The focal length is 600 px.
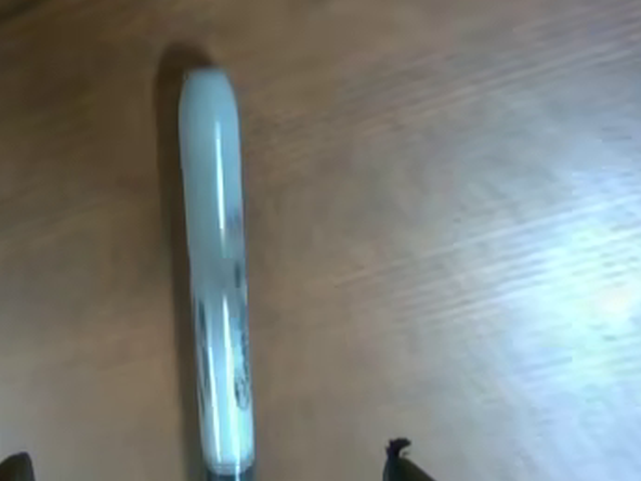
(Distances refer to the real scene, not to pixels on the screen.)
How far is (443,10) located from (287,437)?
3.85 inches

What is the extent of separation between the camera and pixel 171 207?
118 mm

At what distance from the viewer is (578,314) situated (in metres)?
0.14

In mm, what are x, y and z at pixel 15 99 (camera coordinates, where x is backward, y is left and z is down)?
(-106, 57, -27)

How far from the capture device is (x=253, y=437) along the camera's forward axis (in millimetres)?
144

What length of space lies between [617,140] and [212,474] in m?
0.11

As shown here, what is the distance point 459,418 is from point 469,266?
0.04m

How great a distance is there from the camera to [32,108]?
10.7 cm

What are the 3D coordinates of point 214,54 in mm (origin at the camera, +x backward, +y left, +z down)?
(-107, 19, -33)

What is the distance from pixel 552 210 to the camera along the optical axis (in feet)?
0.42

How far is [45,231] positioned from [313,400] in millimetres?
71

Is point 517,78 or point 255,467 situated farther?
point 255,467

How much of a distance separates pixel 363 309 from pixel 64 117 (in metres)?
0.07

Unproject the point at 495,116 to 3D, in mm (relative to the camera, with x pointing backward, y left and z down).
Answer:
(-118, -31, -22)

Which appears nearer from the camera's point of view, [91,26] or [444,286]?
[91,26]

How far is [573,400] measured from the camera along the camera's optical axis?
0.15 metres

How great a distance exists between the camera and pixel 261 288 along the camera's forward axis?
0.418 ft

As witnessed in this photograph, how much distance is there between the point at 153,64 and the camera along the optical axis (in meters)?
0.11

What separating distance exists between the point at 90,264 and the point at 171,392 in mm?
37

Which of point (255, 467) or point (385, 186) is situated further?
point (255, 467)

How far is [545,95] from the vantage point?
0.384 ft
